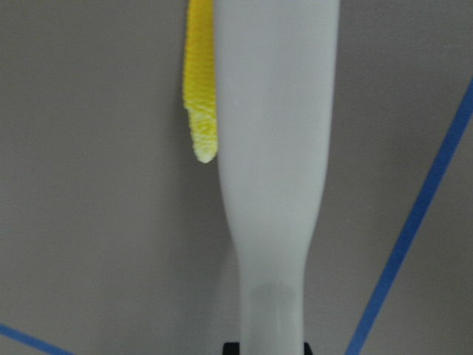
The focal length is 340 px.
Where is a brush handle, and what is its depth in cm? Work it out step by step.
Position in the image: (276, 44)
Edge pixels: (220, 177), (324, 177)
Apparent size = 324 - 220 = 104 px
True size ≈ 4.0 cm
Depth = focal length × true size / apparent size = 340 × 4.0 / 104 = 13.1 cm
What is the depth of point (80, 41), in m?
0.255
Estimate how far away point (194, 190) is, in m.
0.264
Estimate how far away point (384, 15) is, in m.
0.222
